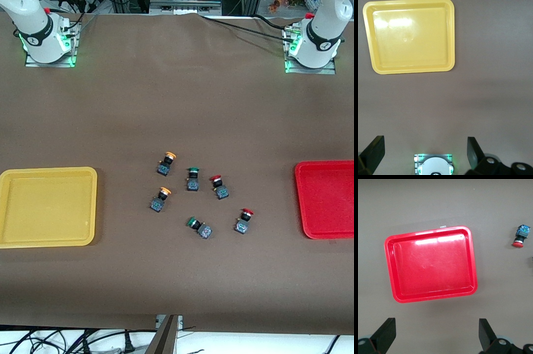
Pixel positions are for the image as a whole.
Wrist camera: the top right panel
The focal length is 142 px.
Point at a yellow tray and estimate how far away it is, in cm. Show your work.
Position in the image: (368, 36)
Endpoints: (367, 38), (454, 33)
Size in the image = √((454 − 367)² + (38 − 33)²) = 87 px
Actual size ≈ 33.7 cm
Distance from the camera = focal length × actual size / size in the image = 142 × 33.7 / 87 = 55.0 cm
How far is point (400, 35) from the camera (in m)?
0.560
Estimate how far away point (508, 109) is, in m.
0.656
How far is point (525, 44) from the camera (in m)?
0.573
